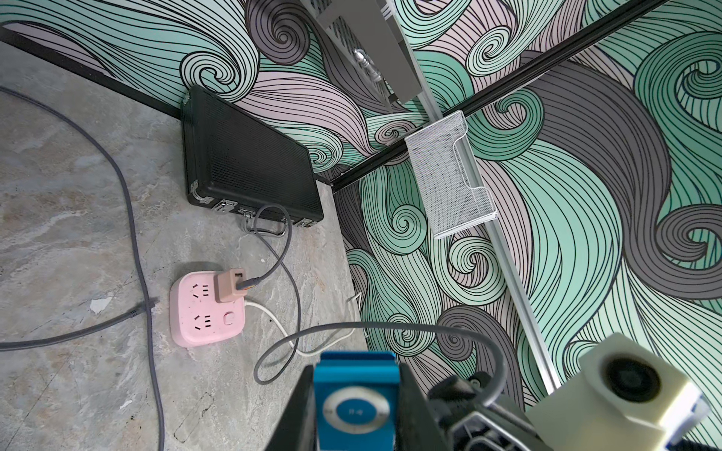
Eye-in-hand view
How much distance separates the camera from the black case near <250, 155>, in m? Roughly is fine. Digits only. 0.50
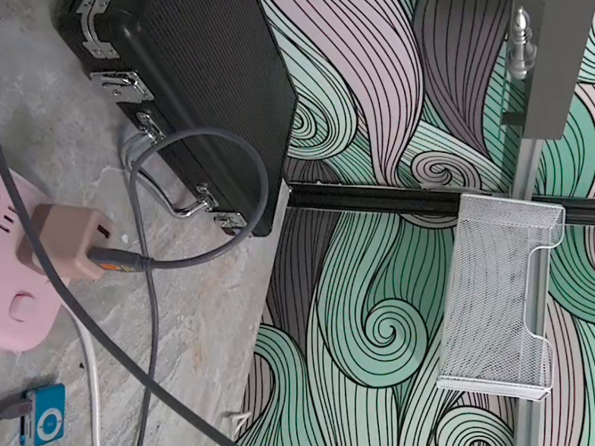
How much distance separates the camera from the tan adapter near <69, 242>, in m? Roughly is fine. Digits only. 0.36
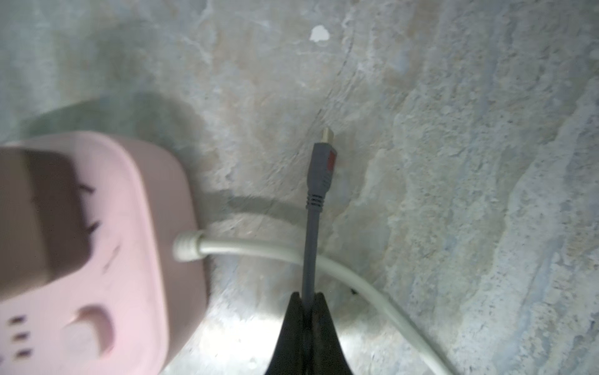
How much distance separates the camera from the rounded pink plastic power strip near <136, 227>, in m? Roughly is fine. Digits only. 0.08
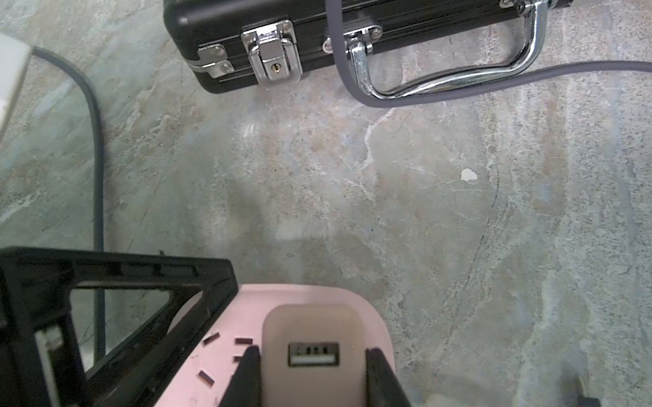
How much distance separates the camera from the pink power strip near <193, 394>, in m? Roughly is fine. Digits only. 0.14
